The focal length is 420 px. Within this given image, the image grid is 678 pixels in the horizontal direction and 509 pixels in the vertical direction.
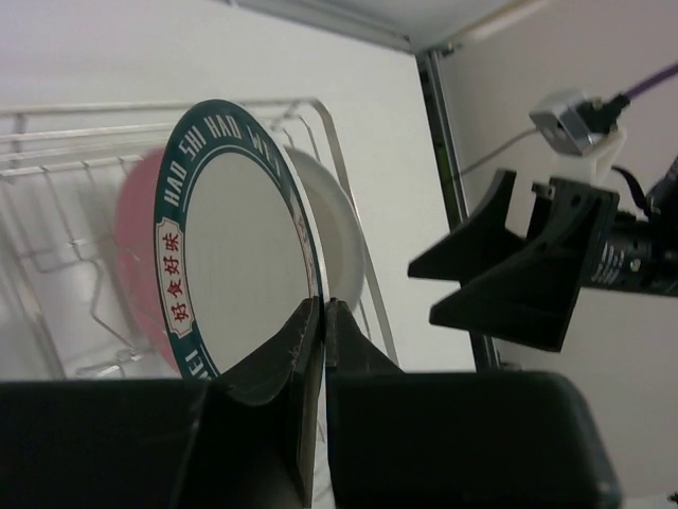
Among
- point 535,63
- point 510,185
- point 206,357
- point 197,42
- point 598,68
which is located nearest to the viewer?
point 206,357

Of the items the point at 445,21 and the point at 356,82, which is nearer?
the point at 356,82

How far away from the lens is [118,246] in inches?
14.32

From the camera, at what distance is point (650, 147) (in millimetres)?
748

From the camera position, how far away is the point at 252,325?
0.588 feet

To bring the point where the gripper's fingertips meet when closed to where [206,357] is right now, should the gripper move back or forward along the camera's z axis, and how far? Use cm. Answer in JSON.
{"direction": "forward", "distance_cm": 4.9}

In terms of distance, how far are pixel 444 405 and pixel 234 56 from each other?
539 mm

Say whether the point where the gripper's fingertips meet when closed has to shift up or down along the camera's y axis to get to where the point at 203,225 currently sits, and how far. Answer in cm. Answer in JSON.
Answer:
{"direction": "up", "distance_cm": 3.2}

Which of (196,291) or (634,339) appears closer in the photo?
(196,291)

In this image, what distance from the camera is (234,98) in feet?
1.594

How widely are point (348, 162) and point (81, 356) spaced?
0.418 metres

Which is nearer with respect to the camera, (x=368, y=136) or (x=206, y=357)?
(x=206, y=357)

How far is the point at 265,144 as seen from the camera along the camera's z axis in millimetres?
164

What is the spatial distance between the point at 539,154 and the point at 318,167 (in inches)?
27.84

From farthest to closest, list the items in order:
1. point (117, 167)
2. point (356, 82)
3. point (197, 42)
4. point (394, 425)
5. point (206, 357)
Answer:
point (356, 82)
point (197, 42)
point (117, 167)
point (206, 357)
point (394, 425)

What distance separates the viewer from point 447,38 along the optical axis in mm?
950

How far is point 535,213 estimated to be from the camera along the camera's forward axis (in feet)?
1.114

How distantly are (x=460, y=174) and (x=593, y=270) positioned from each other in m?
0.777

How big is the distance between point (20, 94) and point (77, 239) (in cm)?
12.4

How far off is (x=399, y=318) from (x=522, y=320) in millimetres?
410

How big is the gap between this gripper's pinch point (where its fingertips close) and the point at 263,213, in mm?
50

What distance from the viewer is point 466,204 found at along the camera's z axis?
99.6 cm

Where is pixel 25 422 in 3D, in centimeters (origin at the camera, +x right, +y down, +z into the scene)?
(-2.5, 1.3, 3.2)

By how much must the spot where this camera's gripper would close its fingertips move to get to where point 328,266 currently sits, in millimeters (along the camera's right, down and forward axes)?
(-5, -9, 202)

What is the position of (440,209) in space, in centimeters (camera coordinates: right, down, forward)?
(18.7, -8.8, 79.9)

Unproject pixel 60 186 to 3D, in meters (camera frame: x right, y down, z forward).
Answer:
(-0.240, -0.059, 0.349)

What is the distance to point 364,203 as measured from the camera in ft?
2.088
